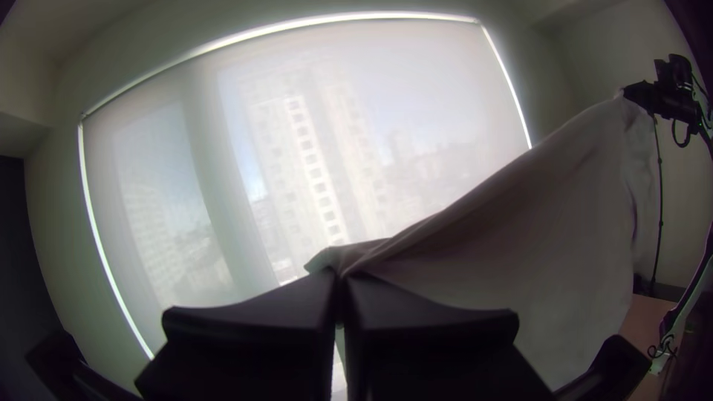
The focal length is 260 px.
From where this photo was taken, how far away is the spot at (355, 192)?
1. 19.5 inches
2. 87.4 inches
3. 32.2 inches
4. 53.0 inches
3
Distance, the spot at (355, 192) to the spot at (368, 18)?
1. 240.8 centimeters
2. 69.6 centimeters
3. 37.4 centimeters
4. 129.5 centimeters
2
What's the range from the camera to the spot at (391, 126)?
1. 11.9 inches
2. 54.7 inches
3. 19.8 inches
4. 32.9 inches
4
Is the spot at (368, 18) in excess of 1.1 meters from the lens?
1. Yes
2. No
2
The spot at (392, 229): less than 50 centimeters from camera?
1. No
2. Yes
1
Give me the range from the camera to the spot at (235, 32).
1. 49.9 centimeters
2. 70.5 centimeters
2
